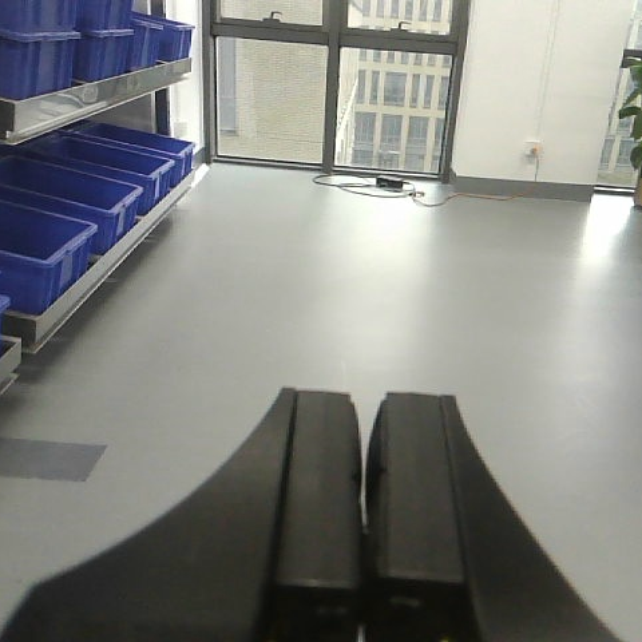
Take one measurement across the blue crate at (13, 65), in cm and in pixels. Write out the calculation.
True span ≈ 14.5 cm
Endpoints: (10, 97), (17, 32)
Span in the image = √((17 - 10)² + (97 - 32)²) = 65 px
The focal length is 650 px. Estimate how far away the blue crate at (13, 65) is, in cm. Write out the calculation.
Depth = focal length · true span / span in the image = 650 · 14.5 / 65 = 145.0 cm
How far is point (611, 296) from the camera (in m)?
2.587
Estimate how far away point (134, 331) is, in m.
2.072
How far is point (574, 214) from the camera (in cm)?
370.0
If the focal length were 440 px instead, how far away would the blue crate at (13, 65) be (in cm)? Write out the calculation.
Depth = focal length · true span / span in the image = 440 · 14.5 / 65 = 98.2 cm
